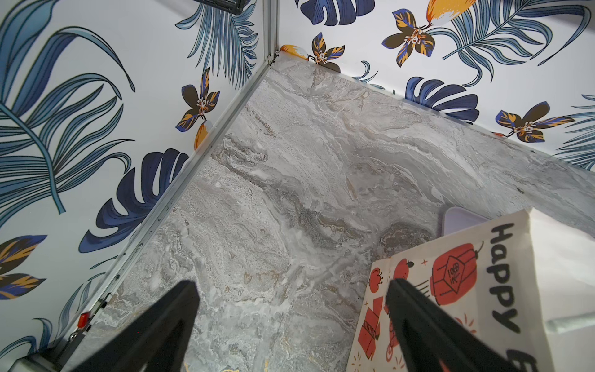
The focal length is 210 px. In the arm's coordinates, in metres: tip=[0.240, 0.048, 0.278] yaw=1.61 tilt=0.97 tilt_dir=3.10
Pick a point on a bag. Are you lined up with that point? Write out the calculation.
Bag: pixel (451, 290)
Spot straight below the gripper: (274, 294)
Error right in the image ≈ 0.144 m
Error up in the image ≈ 0.001 m
Image right, in the arm's axes = (cos(yaw), sin(yaw)) = (cos(1.61), sin(1.61)) = (-0.039, 0.999)
Image up, in the arm's axes = (-sin(yaw), cos(yaw)) = (-0.999, -0.039)
Move = error right × image right + error up × image up = 0.144 × (-0.039, 0.999) + 0.001 × (-0.999, -0.039) = (-0.007, 0.144) m
New position = tip + move = (0.240, 0.048) + (-0.007, 0.144) = (0.233, 0.192) m
Distance to move = √((-0.007)² + 0.144²) = 0.144 m
Lined up (within 0.02 m)? 0.144 ≥ 0.02, so no
